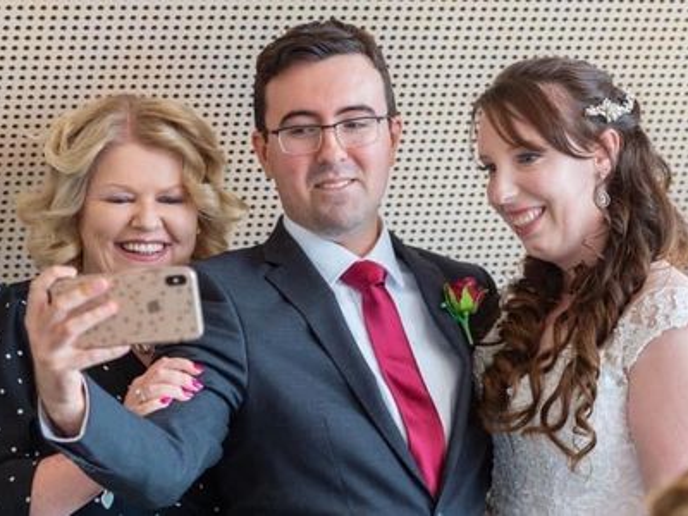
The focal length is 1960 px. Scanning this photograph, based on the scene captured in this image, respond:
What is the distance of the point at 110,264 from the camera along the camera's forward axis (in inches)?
149

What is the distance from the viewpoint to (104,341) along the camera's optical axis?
9.10 feet

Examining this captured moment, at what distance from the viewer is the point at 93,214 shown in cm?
376

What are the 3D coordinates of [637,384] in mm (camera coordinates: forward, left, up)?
(3403, -509, -219)

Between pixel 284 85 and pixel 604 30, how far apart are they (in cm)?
100

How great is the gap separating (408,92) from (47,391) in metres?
1.64

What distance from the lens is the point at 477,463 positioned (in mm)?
3596

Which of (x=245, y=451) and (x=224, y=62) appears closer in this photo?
(x=245, y=451)

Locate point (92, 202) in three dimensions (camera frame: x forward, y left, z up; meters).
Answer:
(3.77, 0.49, 0.11)

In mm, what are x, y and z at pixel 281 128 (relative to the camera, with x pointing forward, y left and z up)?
(3619, 116, 240)

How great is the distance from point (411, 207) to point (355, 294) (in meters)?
0.88

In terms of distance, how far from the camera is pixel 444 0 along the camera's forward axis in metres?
4.18

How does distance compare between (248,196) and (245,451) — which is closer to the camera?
(245,451)

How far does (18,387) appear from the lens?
3.54 meters

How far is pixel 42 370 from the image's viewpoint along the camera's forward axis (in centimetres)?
283

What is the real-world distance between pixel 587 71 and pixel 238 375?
84 cm

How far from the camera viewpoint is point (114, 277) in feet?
9.17

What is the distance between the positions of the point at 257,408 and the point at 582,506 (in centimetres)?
62

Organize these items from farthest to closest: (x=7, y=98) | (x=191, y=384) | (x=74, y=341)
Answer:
(x=7, y=98)
(x=191, y=384)
(x=74, y=341)

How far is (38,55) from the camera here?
3999mm

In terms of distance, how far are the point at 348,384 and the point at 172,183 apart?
60cm

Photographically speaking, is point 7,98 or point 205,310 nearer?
point 205,310

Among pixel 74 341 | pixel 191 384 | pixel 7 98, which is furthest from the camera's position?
pixel 7 98
